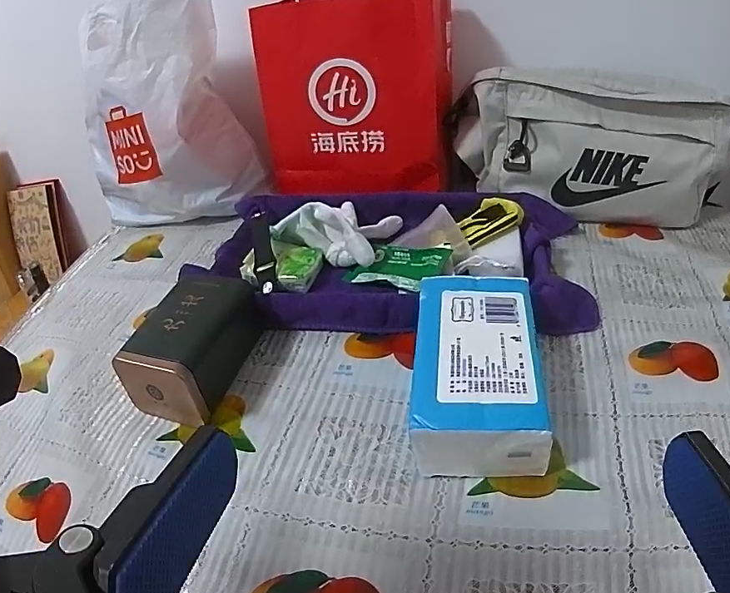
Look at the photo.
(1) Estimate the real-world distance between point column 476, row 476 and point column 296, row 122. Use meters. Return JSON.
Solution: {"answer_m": 0.482}
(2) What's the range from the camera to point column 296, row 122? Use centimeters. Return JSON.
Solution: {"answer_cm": 62.6}
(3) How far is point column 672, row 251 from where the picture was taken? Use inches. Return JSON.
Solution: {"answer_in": 20.4}
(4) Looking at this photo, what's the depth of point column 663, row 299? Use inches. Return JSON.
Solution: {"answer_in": 17.8}
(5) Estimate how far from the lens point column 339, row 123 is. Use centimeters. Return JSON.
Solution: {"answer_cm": 61.0}
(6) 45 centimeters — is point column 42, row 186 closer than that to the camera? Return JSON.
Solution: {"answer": false}
